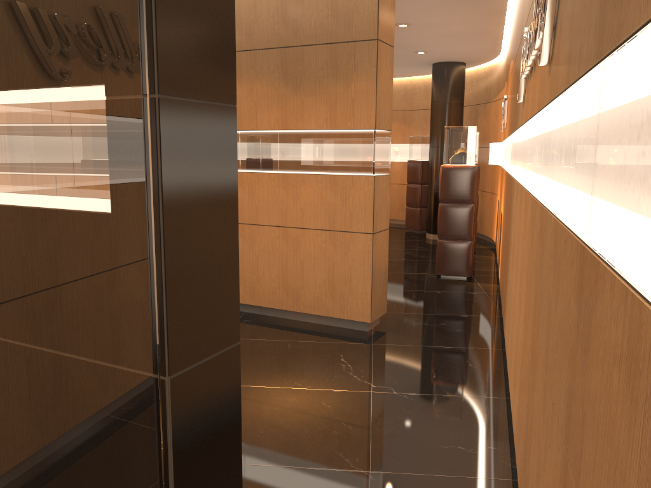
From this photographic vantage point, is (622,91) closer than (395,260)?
Yes

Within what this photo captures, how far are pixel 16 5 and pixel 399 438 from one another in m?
2.89

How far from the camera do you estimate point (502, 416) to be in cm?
359

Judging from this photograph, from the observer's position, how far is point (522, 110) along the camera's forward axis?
404 cm

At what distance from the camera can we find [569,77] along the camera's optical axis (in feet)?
5.53

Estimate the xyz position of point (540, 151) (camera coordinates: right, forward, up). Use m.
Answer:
(0.96, 2.52, 0.41)

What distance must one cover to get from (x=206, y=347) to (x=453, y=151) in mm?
5928

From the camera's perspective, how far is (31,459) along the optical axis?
1.29 m

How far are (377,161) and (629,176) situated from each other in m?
4.11

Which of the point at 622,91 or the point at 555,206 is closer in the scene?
the point at 622,91

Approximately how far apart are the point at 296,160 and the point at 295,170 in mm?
95

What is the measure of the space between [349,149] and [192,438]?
3515 mm

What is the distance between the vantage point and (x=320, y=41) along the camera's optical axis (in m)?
5.01

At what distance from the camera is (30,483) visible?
1.29m

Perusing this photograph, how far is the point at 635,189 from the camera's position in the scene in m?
0.89

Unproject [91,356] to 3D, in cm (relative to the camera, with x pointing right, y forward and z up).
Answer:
(-61, 148, -29)

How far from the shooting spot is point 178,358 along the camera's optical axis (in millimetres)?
1834

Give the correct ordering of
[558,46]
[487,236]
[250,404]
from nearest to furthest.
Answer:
[558,46] → [250,404] → [487,236]

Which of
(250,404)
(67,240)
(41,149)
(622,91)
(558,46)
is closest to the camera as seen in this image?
(622,91)

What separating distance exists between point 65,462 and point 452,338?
412 cm

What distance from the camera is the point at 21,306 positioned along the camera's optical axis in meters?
1.24

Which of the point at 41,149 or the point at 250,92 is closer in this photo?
the point at 41,149

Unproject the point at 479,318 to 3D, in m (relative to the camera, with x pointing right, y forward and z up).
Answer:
(1.56, 5.71, -0.76)
